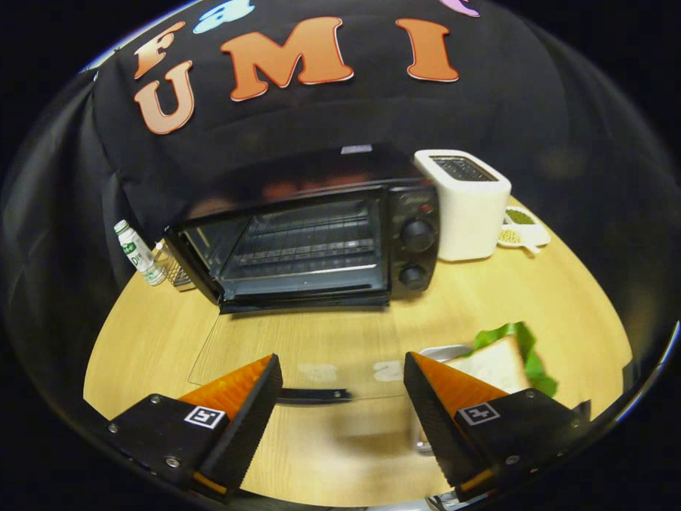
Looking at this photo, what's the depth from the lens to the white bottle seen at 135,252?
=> 0.379 meters or so.
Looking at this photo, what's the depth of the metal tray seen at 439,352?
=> 0.220 meters or so.
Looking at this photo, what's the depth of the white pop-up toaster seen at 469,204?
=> 0.302 meters or so.
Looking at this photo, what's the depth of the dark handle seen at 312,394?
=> 0.219 meters or so.
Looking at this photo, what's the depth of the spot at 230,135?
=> 0.594 meters or so.
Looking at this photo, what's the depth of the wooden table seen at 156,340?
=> 0.312 meters or so.
